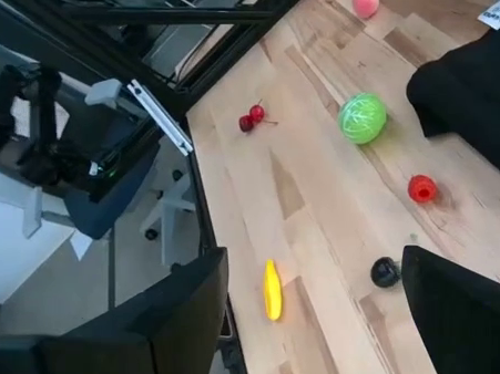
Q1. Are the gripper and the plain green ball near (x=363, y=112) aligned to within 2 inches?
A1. No

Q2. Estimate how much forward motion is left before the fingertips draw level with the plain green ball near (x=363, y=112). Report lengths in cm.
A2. 27.0

